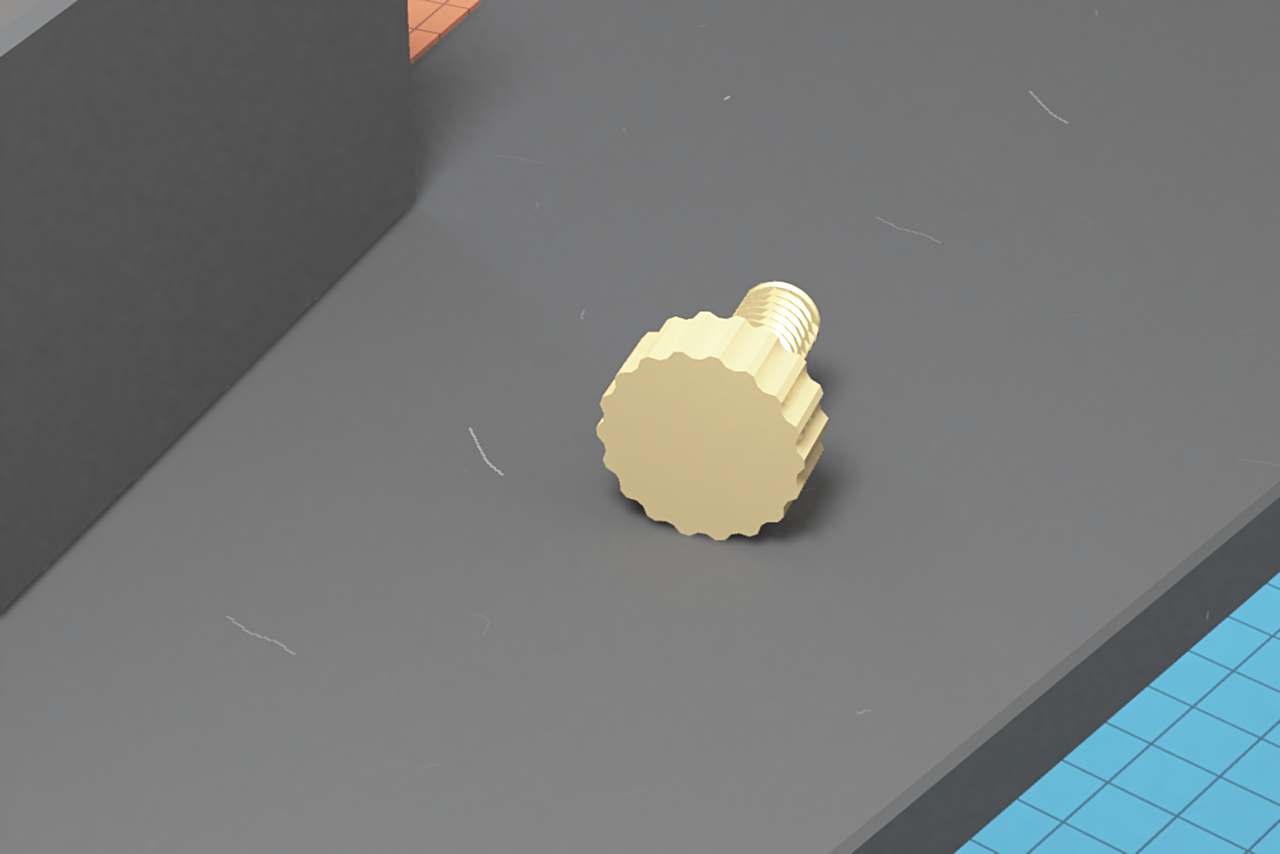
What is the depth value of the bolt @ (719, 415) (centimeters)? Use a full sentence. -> From where the picture was taken, the bolt @ (719, 415) is about 65.6 centimetres away.
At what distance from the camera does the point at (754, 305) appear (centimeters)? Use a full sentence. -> The z-distance from the camera to the point at (754, 305) is 69.8 centimetres.
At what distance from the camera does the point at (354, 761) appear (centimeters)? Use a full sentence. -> The distance between the camera and the point at (354, 761) comes out to 60.9 centimetres.
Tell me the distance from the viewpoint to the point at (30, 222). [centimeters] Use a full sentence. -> The depth of the point at (30, 222) is 62.6 centimetres.
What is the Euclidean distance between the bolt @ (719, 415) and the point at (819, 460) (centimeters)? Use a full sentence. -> The direct distance between the bolt @ (719, 415) and the point at (819, 460) works out to 5.3 centimetres.
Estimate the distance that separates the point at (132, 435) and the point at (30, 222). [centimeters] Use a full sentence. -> As the crow flies, the point at (132, 435) to the point at (30, 222) is 7.5 centimetres.
